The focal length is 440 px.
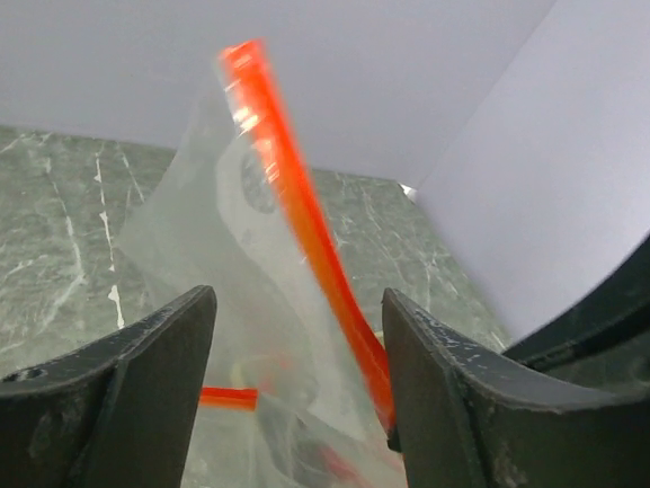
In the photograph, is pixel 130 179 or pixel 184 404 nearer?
pixel 184 404

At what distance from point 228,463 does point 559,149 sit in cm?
68.5

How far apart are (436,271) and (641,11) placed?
19.06 inches

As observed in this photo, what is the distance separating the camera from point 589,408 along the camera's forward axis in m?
0.05

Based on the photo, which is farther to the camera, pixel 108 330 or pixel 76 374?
pixel 108 330

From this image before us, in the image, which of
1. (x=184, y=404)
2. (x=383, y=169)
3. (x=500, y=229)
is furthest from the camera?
(x=383, y=169)

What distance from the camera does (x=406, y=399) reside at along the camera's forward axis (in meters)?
0.12

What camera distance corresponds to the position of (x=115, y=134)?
63.6cm

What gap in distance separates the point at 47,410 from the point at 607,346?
0.476 feet

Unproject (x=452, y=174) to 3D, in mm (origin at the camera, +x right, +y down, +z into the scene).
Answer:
(262, -144, 916)

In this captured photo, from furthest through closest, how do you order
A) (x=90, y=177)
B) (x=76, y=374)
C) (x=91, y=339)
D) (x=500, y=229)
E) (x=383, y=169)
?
(x=383, y=169), (x=500, y=229), (x=90, y=177), (x=91, y=339), (x=76, y=374)

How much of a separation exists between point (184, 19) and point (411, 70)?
1.249ft

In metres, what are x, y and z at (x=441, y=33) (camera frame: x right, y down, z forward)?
(0.187, -0.341, 0.714)

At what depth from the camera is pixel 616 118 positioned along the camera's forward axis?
665mm

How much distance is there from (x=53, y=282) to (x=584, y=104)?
78.3cm

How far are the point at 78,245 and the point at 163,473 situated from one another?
1.482 feet

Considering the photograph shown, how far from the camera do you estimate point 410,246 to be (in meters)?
0.81

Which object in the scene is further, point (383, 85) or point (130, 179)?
point (383, 85)

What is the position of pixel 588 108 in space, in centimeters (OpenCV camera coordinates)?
(41.5, -21.3, 69.9)

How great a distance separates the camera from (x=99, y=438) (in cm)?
7.3

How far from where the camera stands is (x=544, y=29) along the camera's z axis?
76.1cm

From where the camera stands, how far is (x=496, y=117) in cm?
83.3

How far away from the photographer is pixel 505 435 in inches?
2.47
